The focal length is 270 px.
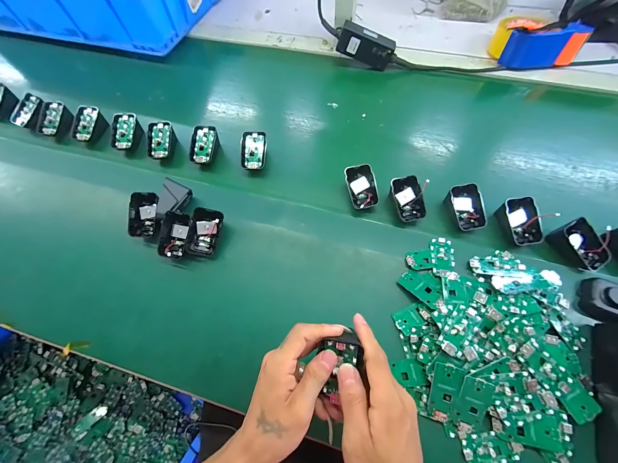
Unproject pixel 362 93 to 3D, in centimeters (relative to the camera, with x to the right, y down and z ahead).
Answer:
(11.3, -29.4, 57.0)

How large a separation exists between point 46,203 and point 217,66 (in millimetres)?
514

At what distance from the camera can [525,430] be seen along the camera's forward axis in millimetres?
303

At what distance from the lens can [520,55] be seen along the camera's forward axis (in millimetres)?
550

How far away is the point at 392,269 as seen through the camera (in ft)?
1.287

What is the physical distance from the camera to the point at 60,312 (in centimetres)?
39.8

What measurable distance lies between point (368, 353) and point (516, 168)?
0.437 metres

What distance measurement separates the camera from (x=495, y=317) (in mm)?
332

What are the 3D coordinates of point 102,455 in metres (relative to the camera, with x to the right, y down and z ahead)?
(-0.451, 0.489, 0.587)

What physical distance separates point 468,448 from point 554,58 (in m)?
0.714

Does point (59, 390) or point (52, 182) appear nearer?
point (52, 182)

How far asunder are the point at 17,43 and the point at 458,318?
4.244 ft

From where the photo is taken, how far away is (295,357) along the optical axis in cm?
24.7

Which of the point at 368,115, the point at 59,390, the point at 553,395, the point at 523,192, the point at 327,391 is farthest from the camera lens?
the point at 59,390

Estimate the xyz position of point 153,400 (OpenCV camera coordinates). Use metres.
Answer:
(-0.382, 0.415, 0.660)

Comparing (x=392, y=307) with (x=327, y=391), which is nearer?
(x=327, y=391)

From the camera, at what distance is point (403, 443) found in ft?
0.724

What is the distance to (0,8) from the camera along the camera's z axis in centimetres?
67.2

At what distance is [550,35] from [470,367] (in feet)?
2.094

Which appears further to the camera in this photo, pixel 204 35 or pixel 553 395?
pixel 204 35

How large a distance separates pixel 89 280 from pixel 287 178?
1.167 ft

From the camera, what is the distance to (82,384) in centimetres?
66.5

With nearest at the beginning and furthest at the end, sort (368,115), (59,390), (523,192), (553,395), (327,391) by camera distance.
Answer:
1. (327,391)
2. (553,395)
3. (523,192)
4. (368,115)
5. (59,390)
